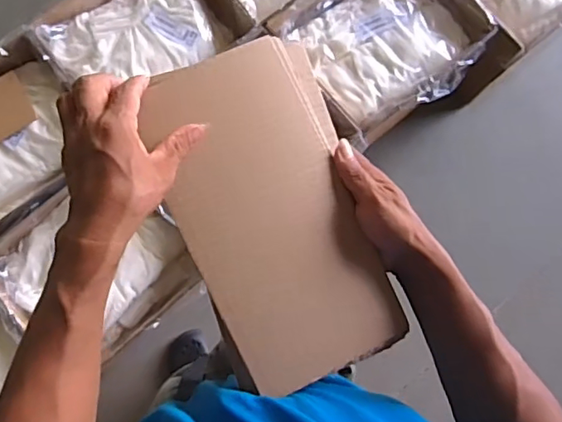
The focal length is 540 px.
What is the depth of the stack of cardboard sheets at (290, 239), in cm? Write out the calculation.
Endpoints: (211, 57), (331, 373)
Real size ~ 29.6 cm
Apparent size = sqrt((331 - 211)**2 + (373 - 57)**2) = 338 px
Depth = focal length * real size / apparent size = 540 * 29.6 / 338 = 47.3 cm
